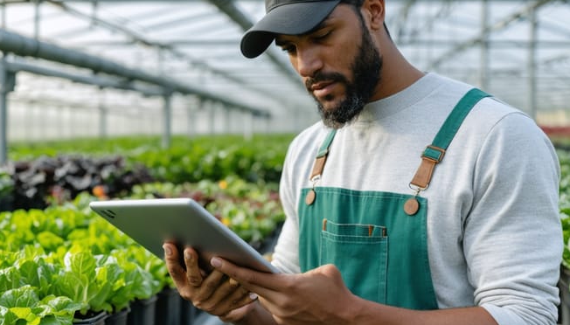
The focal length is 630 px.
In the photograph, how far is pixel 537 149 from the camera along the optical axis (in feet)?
4.06

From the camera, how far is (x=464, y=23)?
49.2ft

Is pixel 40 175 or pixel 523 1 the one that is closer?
pixel 40 175

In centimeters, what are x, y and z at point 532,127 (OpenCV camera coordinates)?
(50, -7, 128)

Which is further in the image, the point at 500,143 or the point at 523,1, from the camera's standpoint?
the point at 523,1

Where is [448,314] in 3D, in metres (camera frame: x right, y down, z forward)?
(0.31, 0.29, 1.20)

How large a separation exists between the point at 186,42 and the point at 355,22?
1022 centimetres

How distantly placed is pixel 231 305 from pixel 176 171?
5887mm

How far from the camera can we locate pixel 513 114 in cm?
129

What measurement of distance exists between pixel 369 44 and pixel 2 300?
1.11 meters

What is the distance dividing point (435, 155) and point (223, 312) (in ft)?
1.91

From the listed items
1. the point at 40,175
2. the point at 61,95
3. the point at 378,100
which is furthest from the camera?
the point at 61,95

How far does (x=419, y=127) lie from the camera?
1400 mm

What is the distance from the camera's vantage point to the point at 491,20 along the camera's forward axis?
574 inches

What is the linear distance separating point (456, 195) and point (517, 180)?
0.40 feet

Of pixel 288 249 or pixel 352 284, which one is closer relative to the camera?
pixel 352 284

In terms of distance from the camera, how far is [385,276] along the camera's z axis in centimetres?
137

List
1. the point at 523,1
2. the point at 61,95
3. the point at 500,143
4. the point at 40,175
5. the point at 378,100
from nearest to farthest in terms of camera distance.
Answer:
the point at 500,143 < the point at 378,100 < the point at 40,175 < the point at 523,1 < the point at 61,95

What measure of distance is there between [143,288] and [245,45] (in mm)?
1087

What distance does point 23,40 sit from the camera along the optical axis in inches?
223

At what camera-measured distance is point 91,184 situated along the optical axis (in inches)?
208

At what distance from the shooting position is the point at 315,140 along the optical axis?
1680 millimetres

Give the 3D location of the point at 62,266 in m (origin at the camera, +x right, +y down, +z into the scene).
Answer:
(-0.73, 0.34, 2.04)
